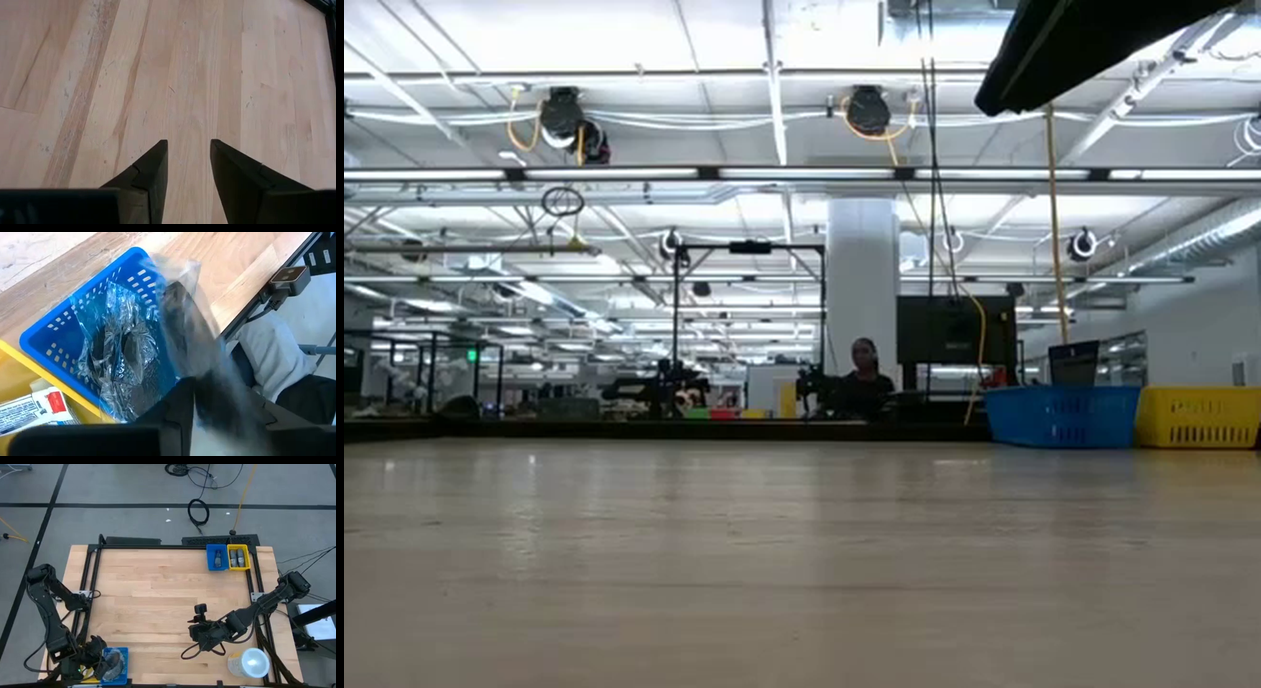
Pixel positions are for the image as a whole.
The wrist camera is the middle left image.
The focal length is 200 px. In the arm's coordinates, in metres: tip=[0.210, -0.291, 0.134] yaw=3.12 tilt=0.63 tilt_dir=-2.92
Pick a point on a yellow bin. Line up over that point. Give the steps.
Yellow bin: at (5, 362)
Where the gripper would land: (148, 353)
Error right in the picture ≈ -0.102 m
Error up in the picture ≈ -0.006 m
Picture right, in the arm's axes = (cos(yaw), sin(yaw)) = (cos(3.12), sin(3.12)) = (-1.000, 0.022)
Picture up, in the arm's axes = (-sin(yaw), cos(yaw)) = (-0.022, -1.000)
Move = error right × picture right + error up × picture up = -0.102 × (-1.000, 0.022) + (-0.006) × (-0.022, -1.000) = (0.102, 0.004) m
New position = tip + move = (0.210, -0.291) + (0.102, 0.004) = (0.312, -0.287) m
Distance to move = √(0.102² + 0.004²) = 0.102 m
Lined up already (within 0.02 m)? 0.102 ≥ 0.02, so no
